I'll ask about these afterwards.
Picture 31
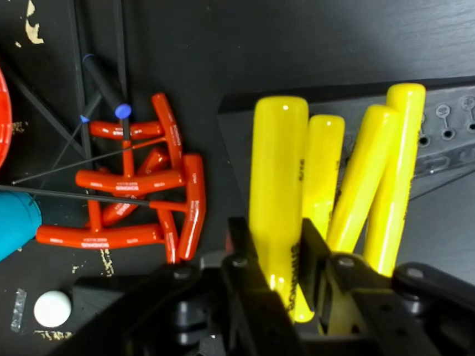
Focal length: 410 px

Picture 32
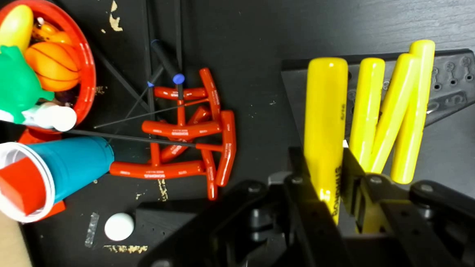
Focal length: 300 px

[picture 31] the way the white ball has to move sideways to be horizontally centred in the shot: right.
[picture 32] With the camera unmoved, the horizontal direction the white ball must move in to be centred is right.
